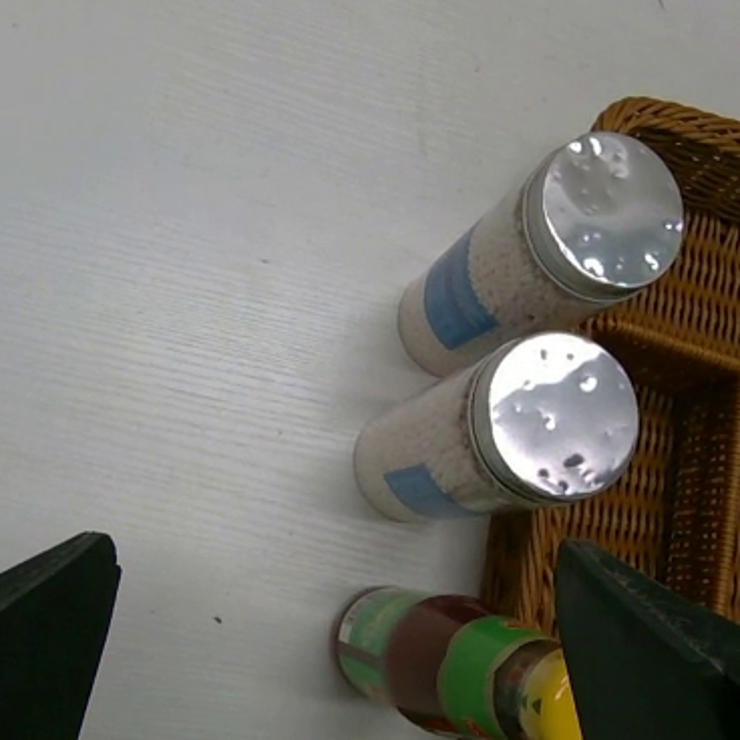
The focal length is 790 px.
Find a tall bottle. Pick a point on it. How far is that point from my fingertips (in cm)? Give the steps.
Where the fingertips would meet: pixel (330, 555), depth ≈ 14.9 cm
Tall bottle: pixel (469, 674), depth ≈ 24.5 cm
Ahead = object depth − fingertip depth = 24.5 − 14.9 = 9.6 cm
Right of the fingertips ≈ 4.0 cm
Down from the fingertips ≈ 4.8 cm
Total distance = √(ahead² + right² + down²) = √(9.6² + 4.0² + 4.8²) = 11.5 cm
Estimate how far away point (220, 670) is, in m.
0.363
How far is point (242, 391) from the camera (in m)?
0.380
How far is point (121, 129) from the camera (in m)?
0.376
